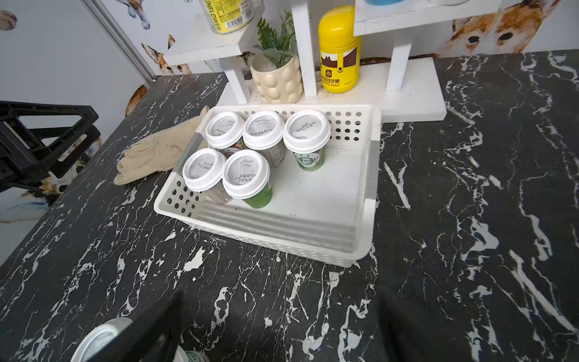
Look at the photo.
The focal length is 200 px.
Prompt: How much distance lies between the spot at pixel 270,95 and the spot at pixel 77,58, point to point?
A. 60.3 centimetres
B. 125.0 centimetres
Response: A

Prompt: Which has the larger distance to the camera, the spot at pixel 459,318 or the spot at pixel 270,95?
A. the spot at pixel 270,95
B. the spot at pixel 459,318
Response: A

Prompt: Distance between the spot at pixel 40,161 and the spot at pixel 440,260 please
A. 273.2 centimetres
B. 86.1 centimetres
C. 48.4 centimetres
D. 153.4 centimetres
Response: C

Prompt: From where this photo was taken, how far away is the spot at pixel 40,161?
A. 13.5 centimetres
B. 23.1 centimetres
Response: B

Prompt: does the spot at pixel 344,348 sit closer to the lens than the spot at pixel 77,58 does
A. No
B. Yes
Response: B

